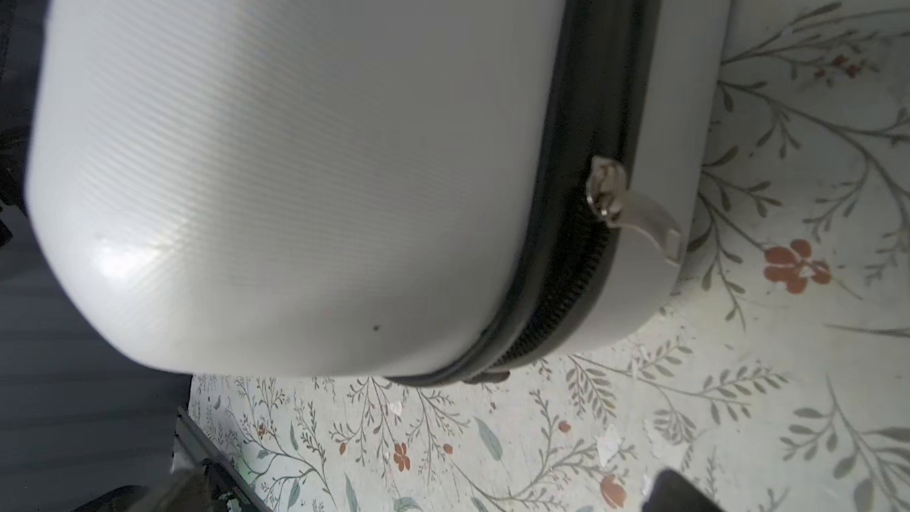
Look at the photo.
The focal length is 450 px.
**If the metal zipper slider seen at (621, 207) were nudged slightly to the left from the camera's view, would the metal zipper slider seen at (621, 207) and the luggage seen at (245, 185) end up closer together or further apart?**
Closer together.

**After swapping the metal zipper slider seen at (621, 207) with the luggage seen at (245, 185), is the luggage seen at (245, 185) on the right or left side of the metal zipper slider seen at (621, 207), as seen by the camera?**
Right.

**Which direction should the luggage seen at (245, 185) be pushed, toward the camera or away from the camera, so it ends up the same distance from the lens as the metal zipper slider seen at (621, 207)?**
Away from the camera.

